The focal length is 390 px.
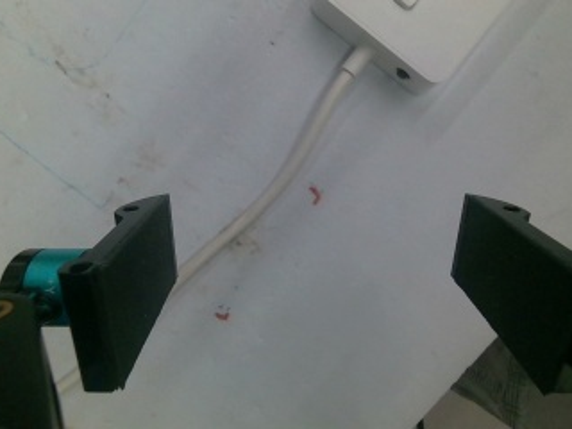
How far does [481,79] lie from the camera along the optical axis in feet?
0.742

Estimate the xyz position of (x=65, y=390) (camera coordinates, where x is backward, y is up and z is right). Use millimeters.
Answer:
(-253, -116, -146)

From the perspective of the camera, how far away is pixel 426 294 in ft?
0.789

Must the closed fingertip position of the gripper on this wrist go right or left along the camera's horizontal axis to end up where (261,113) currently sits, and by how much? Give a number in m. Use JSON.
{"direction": "left", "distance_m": 0.023}

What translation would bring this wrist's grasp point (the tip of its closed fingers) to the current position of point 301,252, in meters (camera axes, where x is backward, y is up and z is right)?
(-0.126, -0.016, 0.001)

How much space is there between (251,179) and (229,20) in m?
0.094

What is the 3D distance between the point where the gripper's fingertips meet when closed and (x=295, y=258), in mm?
128

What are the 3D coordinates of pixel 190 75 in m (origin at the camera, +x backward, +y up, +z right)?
(-0.230, 0.083, -0.057)

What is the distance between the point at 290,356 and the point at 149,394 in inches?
3.80

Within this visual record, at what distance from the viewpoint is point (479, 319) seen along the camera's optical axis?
0.241 m

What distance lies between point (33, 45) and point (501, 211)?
0.266 m

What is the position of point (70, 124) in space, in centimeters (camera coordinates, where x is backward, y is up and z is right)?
(-23.5, 5.6, -13.2)

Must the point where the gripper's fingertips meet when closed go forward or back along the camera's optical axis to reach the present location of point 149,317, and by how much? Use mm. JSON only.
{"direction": "back", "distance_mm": 23}

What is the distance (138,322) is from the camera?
8.5 centimetres

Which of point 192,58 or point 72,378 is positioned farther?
point 72,378

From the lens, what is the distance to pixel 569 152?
229mm

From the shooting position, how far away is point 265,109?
0.231m

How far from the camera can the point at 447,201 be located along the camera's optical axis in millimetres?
234

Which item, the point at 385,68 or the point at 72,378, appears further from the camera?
the point at 72,378

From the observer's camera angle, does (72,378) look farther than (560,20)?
Yes

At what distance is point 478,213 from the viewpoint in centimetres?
10.3

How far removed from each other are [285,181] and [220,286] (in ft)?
0.254

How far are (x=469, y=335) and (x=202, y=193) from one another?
187mm

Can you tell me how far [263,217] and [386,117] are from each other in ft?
0.310

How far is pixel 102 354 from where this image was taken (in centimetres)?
7.2
